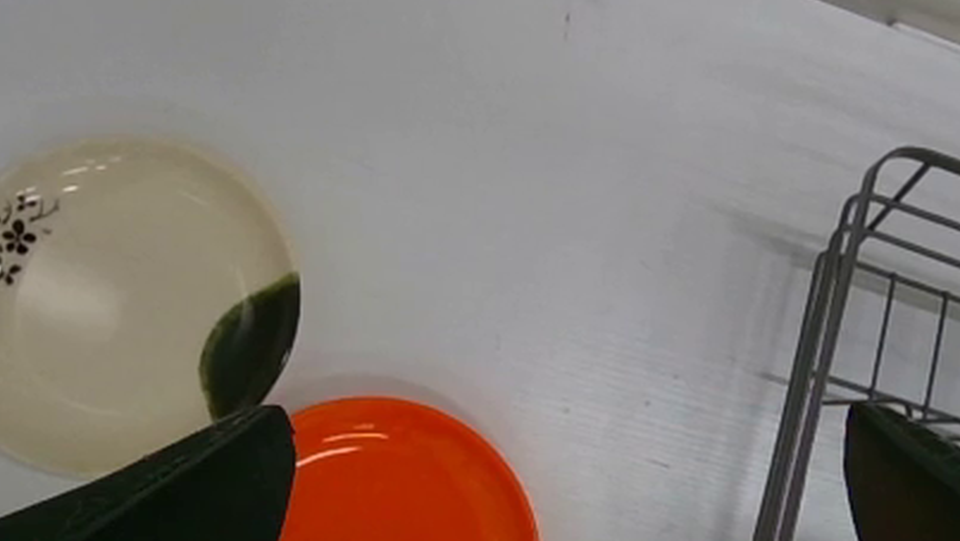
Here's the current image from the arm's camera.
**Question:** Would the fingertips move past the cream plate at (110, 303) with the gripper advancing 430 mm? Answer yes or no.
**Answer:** Yes

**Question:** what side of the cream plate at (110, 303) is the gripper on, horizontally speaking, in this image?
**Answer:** Right

